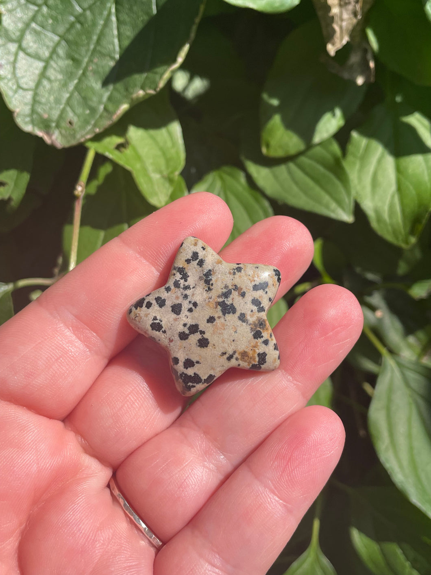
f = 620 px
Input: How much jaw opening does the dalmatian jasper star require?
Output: Around 3.3 centimeters.
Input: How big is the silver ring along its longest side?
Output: Around 2.0 centimeters.
